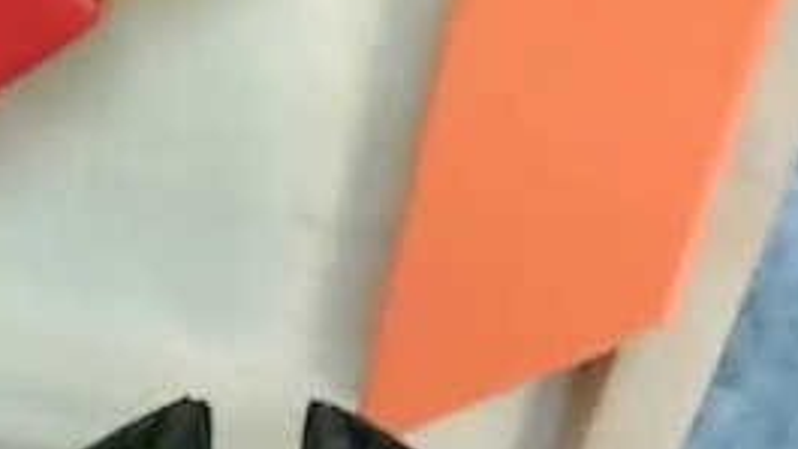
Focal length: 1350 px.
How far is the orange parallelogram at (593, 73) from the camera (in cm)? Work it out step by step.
Actual size ≈ 2.7 cm
Edge pixels: (448, 27), (743, 122)
Size in pixels = √((743 - 448)² + (122 - 27)²) = 310 px
Depth = focal length × actual size / size in pixels = 1350 × 2.7 / 310 = 11.8 cm
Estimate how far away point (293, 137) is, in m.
0.125
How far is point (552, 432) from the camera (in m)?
0.137
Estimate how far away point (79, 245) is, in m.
0.130
